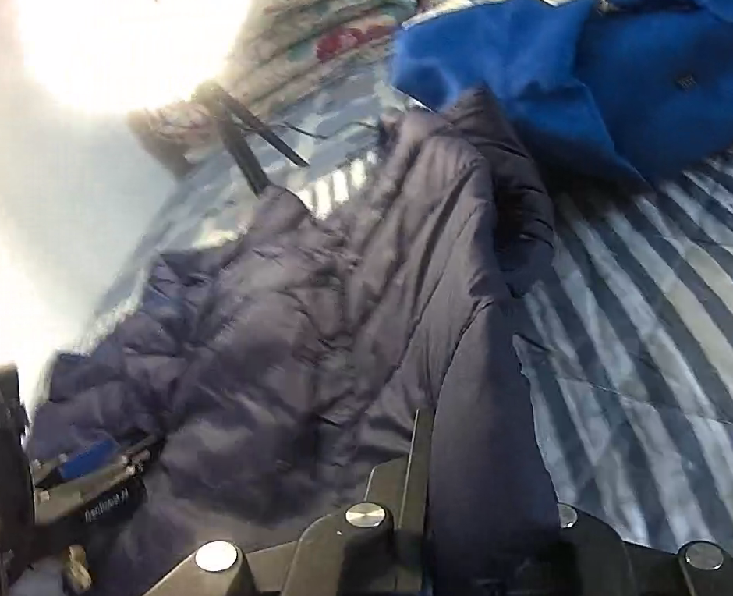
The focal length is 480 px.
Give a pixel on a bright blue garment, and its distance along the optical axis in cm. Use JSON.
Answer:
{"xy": [603, 67], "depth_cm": 22.7}

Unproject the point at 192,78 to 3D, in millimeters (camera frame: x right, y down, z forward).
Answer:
(-221, -261, 520)

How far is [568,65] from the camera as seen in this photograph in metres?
0.235

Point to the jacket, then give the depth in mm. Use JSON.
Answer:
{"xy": [307, 317], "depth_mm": 270}

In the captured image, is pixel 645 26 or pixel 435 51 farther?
pixel 435 51

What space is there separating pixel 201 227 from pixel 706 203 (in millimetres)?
673

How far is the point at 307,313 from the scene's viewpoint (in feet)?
0.891

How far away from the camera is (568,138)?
0.755 ft

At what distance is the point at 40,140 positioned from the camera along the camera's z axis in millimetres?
780

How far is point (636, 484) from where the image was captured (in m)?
0.156

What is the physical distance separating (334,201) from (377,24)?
705 millimetres

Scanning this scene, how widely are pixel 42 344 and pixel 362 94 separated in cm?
69.3

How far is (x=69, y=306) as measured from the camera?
0.736 meters

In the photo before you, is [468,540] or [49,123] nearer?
[468,540]

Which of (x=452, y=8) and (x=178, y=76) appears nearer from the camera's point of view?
(x=452, y=8)

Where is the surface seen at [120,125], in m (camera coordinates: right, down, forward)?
(-0.639, -0.422, 1.058)

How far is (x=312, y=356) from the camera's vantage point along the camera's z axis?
260 mm

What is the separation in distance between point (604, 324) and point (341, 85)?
892 mm

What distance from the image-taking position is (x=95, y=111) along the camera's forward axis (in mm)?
981
